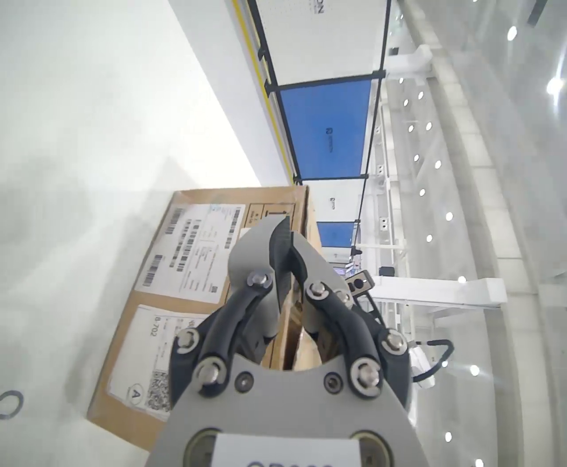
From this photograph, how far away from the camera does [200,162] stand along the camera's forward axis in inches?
11.49

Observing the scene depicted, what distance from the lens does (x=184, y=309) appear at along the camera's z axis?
18.7cm

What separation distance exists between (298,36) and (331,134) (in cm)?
106.1

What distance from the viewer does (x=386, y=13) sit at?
1476 millimetres

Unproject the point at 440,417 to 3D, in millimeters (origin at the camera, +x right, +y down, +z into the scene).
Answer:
(3427, 4214, 4409)

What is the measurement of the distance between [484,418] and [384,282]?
3119 mm

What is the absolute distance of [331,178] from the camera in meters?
3.263

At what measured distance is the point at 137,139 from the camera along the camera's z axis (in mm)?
202

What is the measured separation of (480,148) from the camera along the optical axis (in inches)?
168.27

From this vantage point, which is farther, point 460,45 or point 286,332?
point 460,45

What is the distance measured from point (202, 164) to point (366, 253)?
6299 millimetres

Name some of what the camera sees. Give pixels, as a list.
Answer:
- ring (9, 402)

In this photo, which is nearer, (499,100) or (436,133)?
(499,100)

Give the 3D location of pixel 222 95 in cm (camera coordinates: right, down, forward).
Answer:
(-46.2, -95.0, 142.2)

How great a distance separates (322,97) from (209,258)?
246.9 cm

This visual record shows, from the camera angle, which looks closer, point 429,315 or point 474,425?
point 474,425

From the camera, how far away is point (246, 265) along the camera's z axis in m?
0.097

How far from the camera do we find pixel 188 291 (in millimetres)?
194
